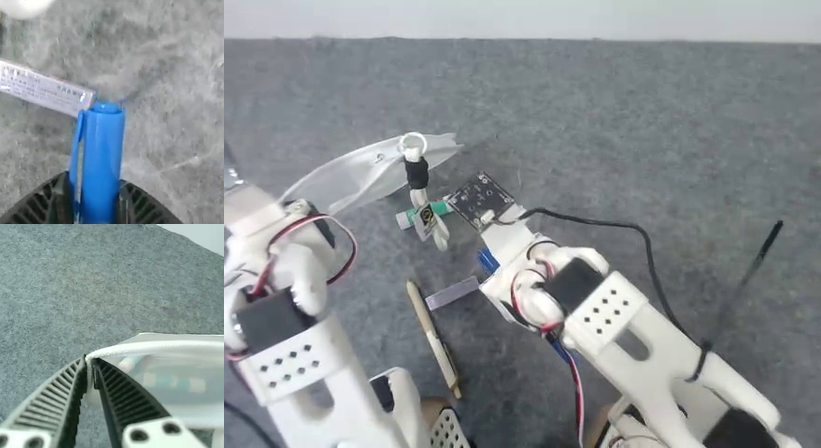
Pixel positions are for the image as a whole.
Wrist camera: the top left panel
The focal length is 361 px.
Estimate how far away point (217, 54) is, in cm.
21.5
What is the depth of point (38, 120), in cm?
21.1
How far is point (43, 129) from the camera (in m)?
0.21
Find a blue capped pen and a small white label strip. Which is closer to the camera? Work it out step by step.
Blue capped pen: pixel (98, 162), depth ~ 11.8 cm
Small white label strip: pixel (36, 86), depth ~ 20.0 cm
Compare the depths: 11.8 < 20.0
Answer: blue capped pen
